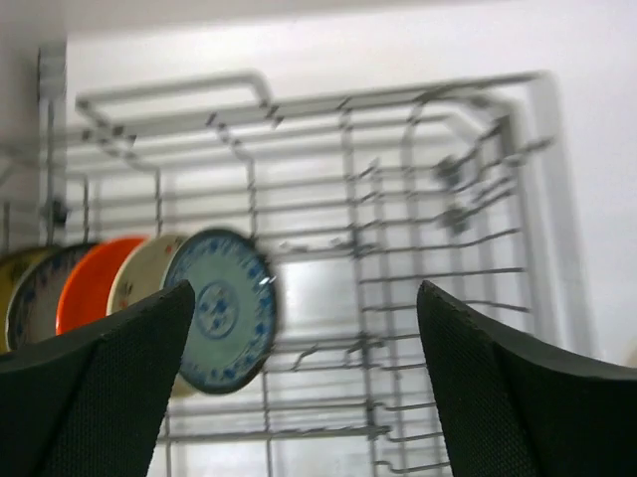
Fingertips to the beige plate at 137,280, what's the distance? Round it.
Estimated at 24 centimeters.
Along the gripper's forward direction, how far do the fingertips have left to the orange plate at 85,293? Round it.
Approximately 9 centimeters.
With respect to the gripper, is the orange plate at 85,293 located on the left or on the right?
Left, I think.
